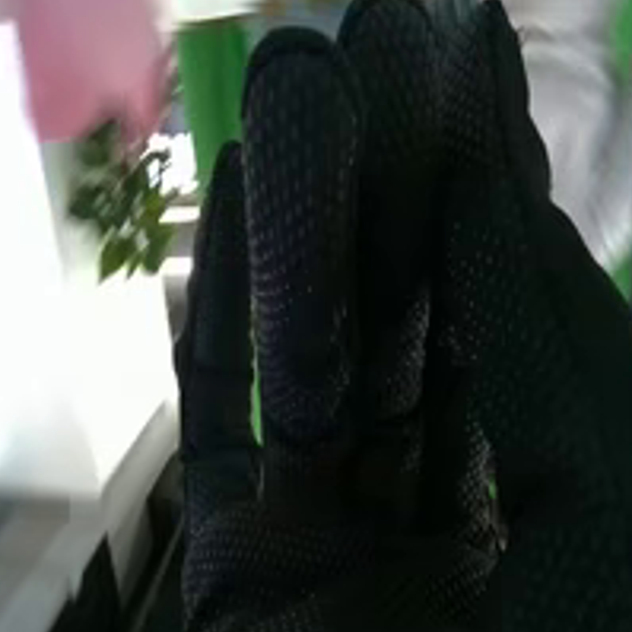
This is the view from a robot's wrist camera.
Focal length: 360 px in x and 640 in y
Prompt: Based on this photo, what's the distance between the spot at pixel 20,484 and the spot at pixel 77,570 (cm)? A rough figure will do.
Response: 53 cm

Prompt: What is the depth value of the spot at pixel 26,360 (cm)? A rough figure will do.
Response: 231 cm

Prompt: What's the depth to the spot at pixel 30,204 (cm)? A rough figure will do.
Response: 205 cm

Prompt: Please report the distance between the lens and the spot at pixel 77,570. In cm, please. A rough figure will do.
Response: 249 cm

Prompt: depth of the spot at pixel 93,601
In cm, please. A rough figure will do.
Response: 257 cm

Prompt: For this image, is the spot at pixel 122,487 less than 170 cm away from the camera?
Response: No

